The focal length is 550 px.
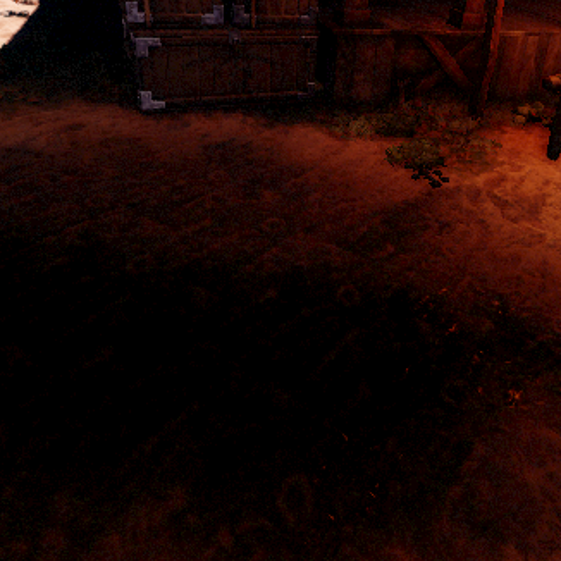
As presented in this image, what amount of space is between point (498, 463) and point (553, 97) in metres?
6.28

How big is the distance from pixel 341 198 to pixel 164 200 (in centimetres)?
144

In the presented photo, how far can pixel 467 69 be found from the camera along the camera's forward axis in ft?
22.7

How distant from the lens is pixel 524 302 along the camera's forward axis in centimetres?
358

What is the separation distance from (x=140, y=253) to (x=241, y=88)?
3.11 m

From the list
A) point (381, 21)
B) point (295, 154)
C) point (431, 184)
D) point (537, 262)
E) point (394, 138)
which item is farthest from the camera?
point (381, 21)

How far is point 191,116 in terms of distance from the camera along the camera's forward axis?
6.15 metres

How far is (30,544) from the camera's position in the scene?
250cm

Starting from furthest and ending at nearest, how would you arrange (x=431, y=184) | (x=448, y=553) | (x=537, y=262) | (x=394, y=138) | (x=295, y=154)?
(x=394, y=138) > (x=295, y=154) > (x=431, y=184) > (x=537, y=262) > (x=448, y=553)

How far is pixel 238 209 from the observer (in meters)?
4.56

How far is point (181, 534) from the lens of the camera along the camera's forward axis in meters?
2.50

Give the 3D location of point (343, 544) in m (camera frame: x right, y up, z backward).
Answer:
(0.28, -1.02, -2.40)

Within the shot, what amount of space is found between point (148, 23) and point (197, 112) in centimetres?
105

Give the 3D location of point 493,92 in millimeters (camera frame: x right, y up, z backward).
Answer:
(2915, 2589, -6910)

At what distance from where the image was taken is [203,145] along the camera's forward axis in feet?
18.3

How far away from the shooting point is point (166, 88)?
6.09 metres

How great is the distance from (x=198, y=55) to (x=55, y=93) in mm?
1766

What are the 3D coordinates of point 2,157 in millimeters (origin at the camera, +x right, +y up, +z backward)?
(-2384, 1137, -5254)

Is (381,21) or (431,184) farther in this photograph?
(381,21)

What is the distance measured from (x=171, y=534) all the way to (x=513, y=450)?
156 centimetres

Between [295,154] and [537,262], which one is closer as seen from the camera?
[537,262]

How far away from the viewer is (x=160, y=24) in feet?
19.0

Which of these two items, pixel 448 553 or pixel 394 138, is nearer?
pixel 448 553
